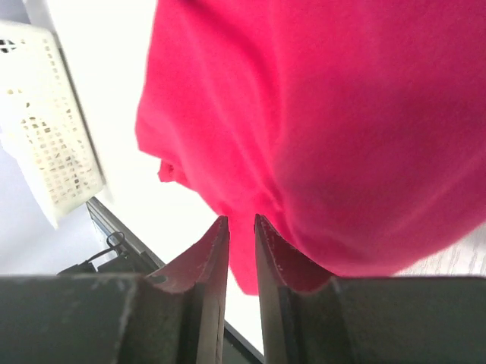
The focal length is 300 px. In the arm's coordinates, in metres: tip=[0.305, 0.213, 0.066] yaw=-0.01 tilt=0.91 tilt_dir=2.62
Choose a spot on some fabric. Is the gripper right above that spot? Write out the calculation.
Fabric: pixel (329, 117)
Going straight down, the gripper lands at: (272, 204)
Error right in the image: about 0.031 m
Error up in the image: about 0.055 m
Image right, in the arm's axes = (cos(yaw), sin(yaw)) = (cos(-0.01), sin(-0.01)) = (1.000, -0.010)
Image up, in the arm's axes = (-sin(yaw), cos(yaw)) = (0.010, 1.000)
Move = error right * image right + error up * image up = 0.031 * (1.000, -0.010) + 0.055 * (0.010, 1.000) = (0.032, 0.055) m
Goal = tip + move = (0.305, 0.213) + (0.032, 0.055) = (0.337, 0.268) m
Length of the move = sqrt(0.032^2 + 0.055^2) = 0.064 m
Lined up (within 0.02 m)? 0.064 >= 0.02, so no
